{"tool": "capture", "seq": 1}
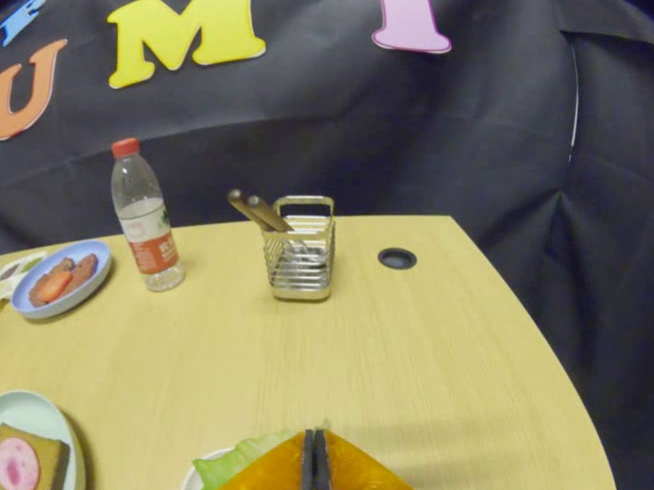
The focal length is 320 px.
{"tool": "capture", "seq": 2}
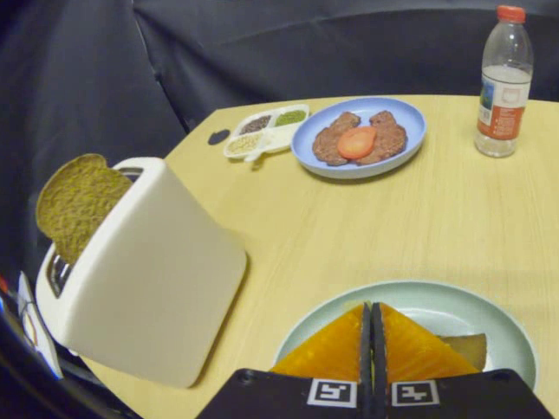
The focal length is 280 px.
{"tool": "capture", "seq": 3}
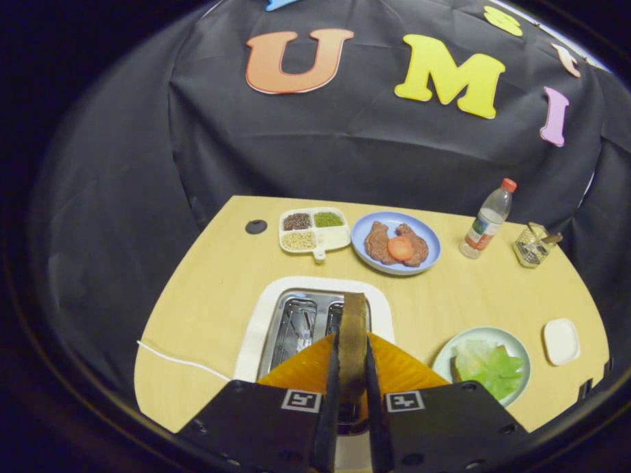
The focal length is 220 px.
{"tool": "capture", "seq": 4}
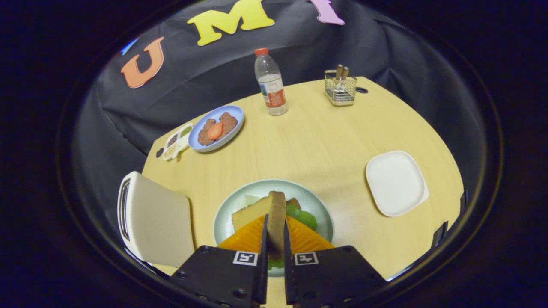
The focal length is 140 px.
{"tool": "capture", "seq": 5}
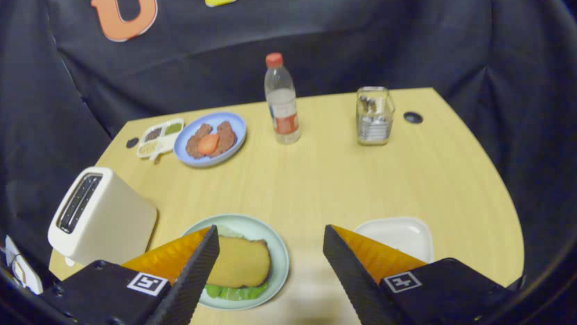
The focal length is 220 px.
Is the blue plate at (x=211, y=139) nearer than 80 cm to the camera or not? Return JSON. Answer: {"value": true}
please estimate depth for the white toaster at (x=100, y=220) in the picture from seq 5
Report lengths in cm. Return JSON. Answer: {"value_cm": 25.2}
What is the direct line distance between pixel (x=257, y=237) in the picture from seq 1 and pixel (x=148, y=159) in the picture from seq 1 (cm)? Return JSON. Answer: {"value_cm": 35.9}
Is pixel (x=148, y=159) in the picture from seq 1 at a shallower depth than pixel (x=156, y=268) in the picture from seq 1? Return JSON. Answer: {"value": false}
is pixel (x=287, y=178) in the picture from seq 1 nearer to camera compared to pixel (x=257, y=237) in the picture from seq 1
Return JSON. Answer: {"value": false}
